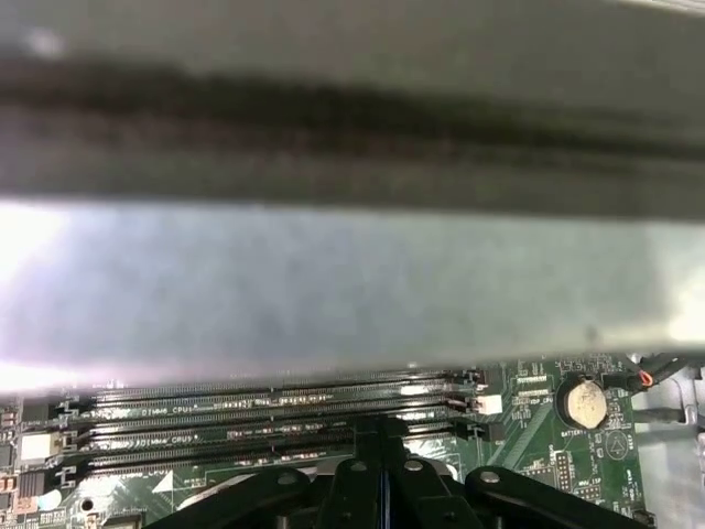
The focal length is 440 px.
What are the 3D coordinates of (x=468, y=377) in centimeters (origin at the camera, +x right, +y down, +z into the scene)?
(4.6, 4.2, 17.0)

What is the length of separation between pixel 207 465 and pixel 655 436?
215 mm

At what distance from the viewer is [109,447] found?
0.467 ft

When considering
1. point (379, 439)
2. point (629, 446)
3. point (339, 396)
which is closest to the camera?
point (379, 439)

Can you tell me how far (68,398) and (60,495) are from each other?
0.095 feet

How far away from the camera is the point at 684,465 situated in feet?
0.715

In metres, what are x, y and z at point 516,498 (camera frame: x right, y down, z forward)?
(0.039, 0.054, 0.101)

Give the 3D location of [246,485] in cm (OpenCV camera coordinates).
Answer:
(-2.4, 4.9, 9.9)

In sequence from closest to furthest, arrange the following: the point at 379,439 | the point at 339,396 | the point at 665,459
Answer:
the point at 379,439, the point at 339,396, the point at 665,459

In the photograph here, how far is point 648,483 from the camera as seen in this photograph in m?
0.211

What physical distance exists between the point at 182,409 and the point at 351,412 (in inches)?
2.39

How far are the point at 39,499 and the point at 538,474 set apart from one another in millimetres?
180

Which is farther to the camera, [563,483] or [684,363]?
[684,363]

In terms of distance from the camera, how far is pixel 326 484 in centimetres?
11.0

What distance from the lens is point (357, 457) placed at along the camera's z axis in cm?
11.6

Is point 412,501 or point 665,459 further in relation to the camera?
point 665,459

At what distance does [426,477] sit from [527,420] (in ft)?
0.324

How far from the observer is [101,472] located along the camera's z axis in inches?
5.52

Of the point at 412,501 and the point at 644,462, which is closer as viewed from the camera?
the point at 412,501

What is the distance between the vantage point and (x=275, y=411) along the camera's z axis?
158mm

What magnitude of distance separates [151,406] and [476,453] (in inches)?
4.94

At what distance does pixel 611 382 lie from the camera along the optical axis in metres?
0.195

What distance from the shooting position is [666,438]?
219 mm
